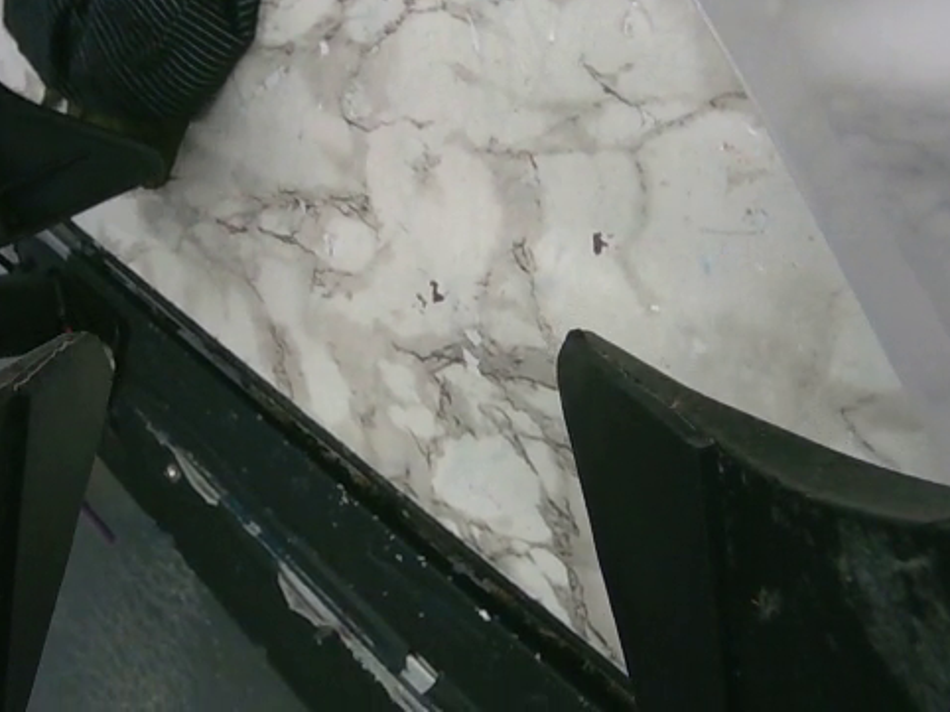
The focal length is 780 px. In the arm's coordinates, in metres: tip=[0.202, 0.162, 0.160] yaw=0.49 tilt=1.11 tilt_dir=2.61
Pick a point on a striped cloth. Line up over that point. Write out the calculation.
Striped cloth: pixel (131, 26)
Going straight down, the gripper lands at: (679, 300)
Gap right in the image ~ -0.282 m
Gap up in the image ~ 0.141 m
Image right, in the arm's axes = (cos(yaw), sin(yaw)) = (cos(0.49), sin(0.49)) = (0.882, 0.471)
Image up, in the arm's axes = (-sin(yaw), cos(yaw)) = (-0.471, 0.882)
Move = gap right * image right + gap up * image up = -0.282 * (0.882, 0.471) + 0.141 * (-0.471, 0.882) = (-0.315, -0.008) m
Target = tip + move = (0.202, 0.162) + (-0.315, -0.008) = (-0.113, 0.154) m
Length of the move = sqrt((-0.315)**2 + (-0.008)**2) = 0.315 m
Already lined up (within 0.02 m)? 0.315 >= 0.02, so no
